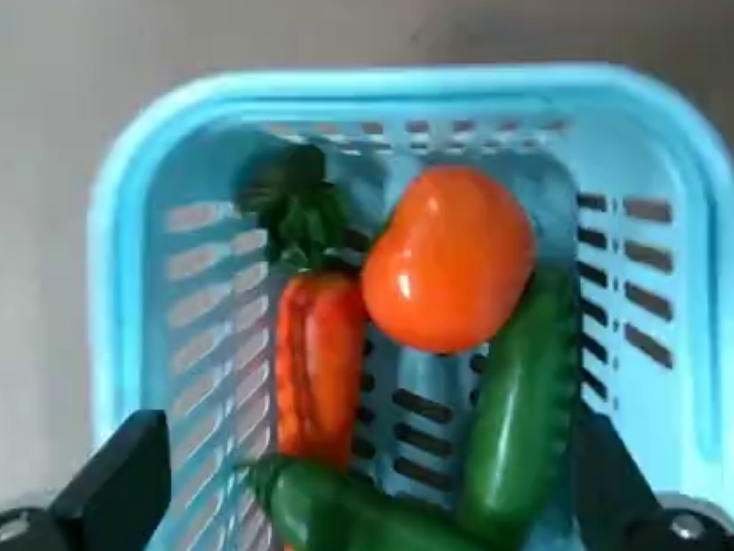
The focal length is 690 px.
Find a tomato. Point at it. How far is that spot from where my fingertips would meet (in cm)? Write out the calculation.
Where the fingertips would meet: at (375, 419), depth ≈ 15.6 cm
Tomato: at (449, 260), depth ≈ 27.9 cm
Forward = object depth - fingertip depth = 27.9 - 15.6 = 12.3 cm
Right of the fingertips ≈ 2.3 cm
Down from the fingertips ≈ -2.2 cm
Total distance = √(forward² + right² + down²) = √(12.3² + 2.3² + (-2.2)²) = 12.7 cm
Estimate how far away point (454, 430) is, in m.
0.36
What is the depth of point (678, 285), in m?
0.23
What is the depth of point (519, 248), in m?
0.30
